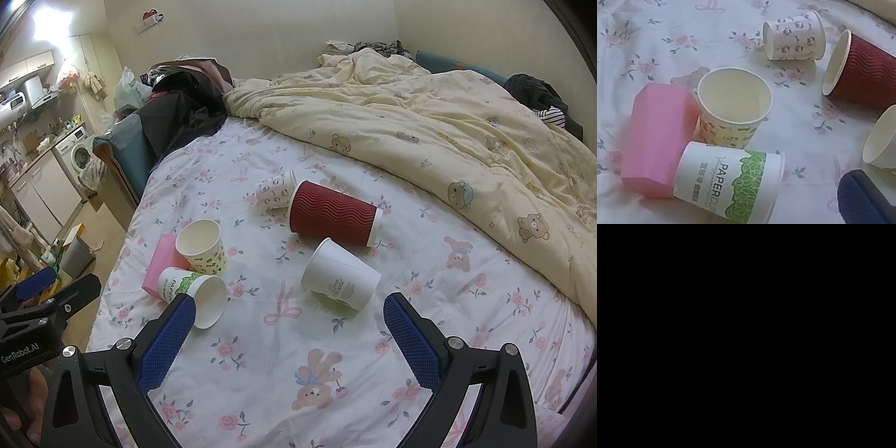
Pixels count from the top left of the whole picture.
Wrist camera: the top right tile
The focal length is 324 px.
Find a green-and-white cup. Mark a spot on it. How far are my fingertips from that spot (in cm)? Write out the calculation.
Where the fingertips would meet: at (699, 162), depth ≈ 13.1 cm
Green-and-white cup: at (730, 185), depth ≈ 23.9 cm
Ahead = object depth - fingertip depth = 23.9 - 13.1 = 10.8 cm
Right of the fingertips ≈ 2.4 cm
Down from the fingertips ≈ 4.8 cm
Straight-line distance = √(ahead² + right² + down²) = √(10.8² + 2.4² + 4.8²) = 12.1 cm
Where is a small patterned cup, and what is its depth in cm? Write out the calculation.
Position in the image: (793, 36)
Edge pixels: (793, 16), (794, 61)
Size in the image = √((794 - 793)² + (61 - 16)²) = 45 px
Actual size ≈ 5.9 cm
Distance from the camera = focal length × actual size / size in the image = 324 × 5.9 / 45 = 42.5 cm
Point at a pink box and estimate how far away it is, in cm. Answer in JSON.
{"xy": [656, 137], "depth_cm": 27.5}
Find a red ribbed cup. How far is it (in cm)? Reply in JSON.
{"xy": [874, 78], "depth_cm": 33.8}
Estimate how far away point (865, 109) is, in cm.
37.1
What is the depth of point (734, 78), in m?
0.310
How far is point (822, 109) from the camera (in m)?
0.369
